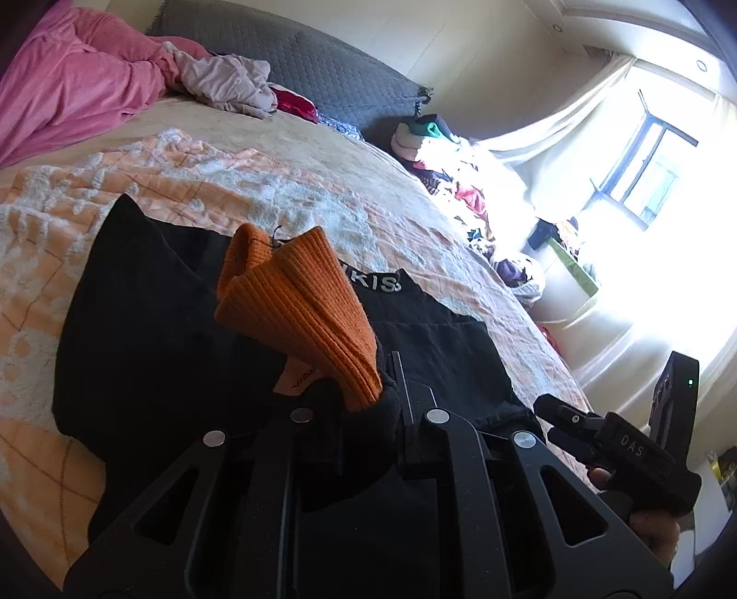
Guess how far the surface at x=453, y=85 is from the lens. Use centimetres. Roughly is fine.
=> 183 cm
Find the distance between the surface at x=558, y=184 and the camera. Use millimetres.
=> 1680 mm
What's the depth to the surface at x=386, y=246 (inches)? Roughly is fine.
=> 19 in
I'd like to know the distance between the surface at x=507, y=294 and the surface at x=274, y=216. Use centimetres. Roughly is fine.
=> 60 cm
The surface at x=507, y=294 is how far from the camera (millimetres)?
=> 676 mm
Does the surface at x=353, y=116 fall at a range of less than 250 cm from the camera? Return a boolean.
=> true
